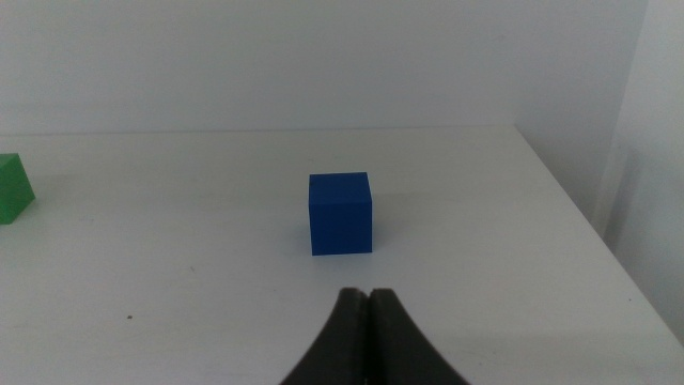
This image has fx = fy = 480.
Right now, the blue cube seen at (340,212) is 26.4 cm from the gripper tips.
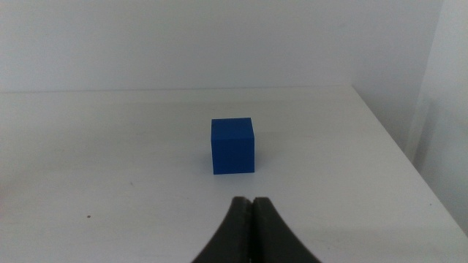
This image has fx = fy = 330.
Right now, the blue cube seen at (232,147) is 26.5 cm from the gripper tips.
